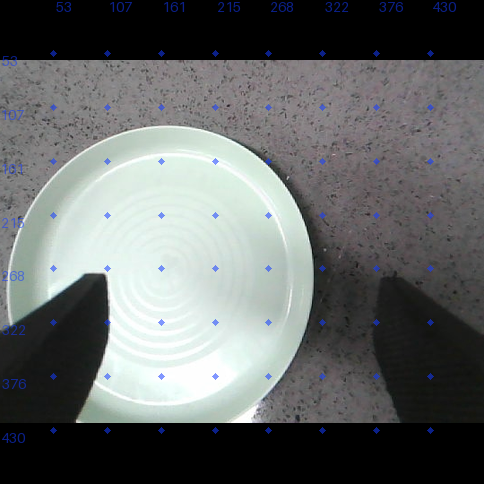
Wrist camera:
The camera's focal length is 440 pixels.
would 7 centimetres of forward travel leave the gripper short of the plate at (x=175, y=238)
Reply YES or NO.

YES

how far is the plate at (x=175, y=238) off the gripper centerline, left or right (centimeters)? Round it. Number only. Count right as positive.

-4

